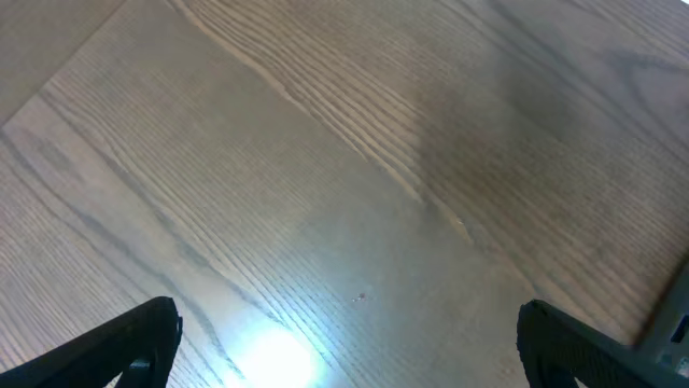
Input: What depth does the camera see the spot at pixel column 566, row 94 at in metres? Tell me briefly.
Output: Roughly 0.370 metres from the viewpoint.
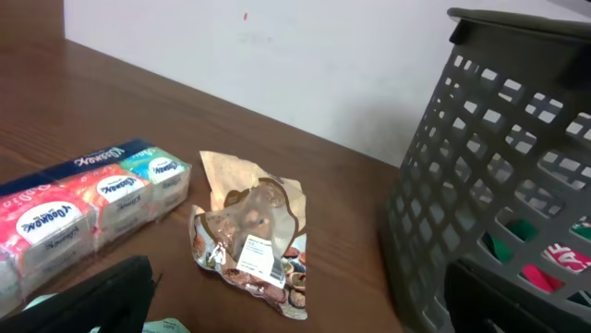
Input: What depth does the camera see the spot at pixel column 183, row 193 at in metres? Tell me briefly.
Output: Roughly 0.332 metres from the viewpoint.
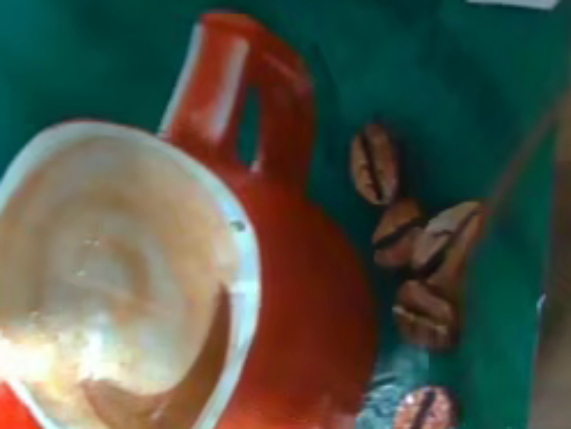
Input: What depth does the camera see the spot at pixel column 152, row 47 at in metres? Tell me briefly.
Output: Roughly 0.109 metres from the viewpoint.
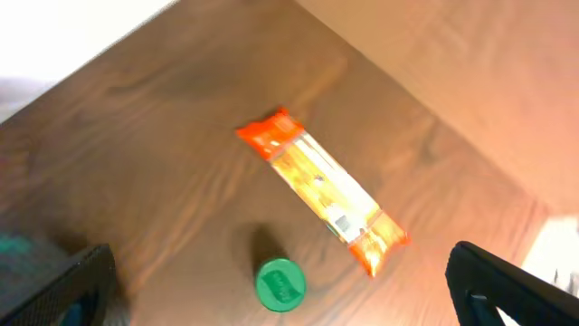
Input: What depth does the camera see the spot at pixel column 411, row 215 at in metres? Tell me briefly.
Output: Roughly 0.505 metres from the viewpoint.
